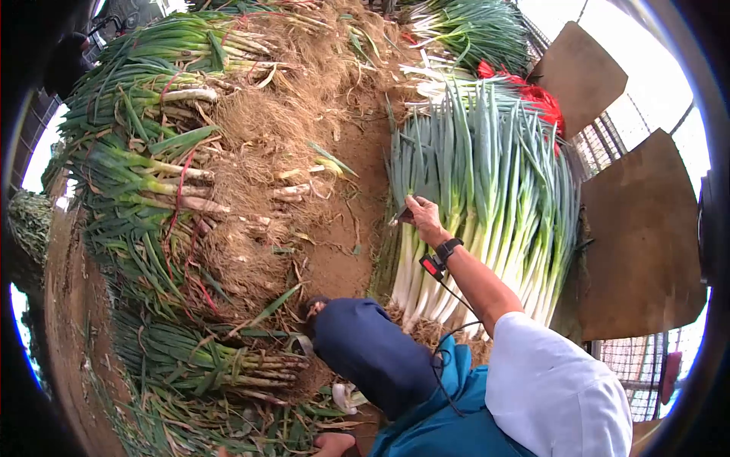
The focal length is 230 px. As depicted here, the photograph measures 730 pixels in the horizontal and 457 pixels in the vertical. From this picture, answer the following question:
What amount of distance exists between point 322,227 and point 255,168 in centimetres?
37.5

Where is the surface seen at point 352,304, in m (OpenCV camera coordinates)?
(-0.013, 0.116, 0.341)

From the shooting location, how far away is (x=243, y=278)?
0.659 m

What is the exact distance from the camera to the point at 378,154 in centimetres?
98.4

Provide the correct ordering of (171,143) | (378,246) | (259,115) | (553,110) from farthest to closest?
1. (553,110)
2. (378,246)
3. (259,115)
4. (171,143)

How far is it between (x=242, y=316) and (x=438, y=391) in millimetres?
637

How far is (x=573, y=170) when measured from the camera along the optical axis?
102.7cm

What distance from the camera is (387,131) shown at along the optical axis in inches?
41.56

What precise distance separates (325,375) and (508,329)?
640 mm

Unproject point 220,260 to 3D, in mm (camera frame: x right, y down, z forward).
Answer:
(-395, 92, 564)

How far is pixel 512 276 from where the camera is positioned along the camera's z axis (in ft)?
2.000

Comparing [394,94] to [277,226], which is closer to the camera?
[277,226]

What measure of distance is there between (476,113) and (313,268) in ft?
2.706

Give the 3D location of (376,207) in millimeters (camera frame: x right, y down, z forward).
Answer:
(56, -76, 895)

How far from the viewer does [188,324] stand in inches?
27.48

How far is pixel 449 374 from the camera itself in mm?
363

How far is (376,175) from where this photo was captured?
0.943m

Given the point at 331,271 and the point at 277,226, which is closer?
the point at 277,226

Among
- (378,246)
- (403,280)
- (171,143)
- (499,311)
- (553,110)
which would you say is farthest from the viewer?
(553,110)

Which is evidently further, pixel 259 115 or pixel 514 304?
pixel 259 115

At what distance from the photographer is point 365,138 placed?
3.352ft

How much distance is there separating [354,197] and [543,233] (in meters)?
0.742

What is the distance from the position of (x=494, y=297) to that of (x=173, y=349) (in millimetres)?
1003
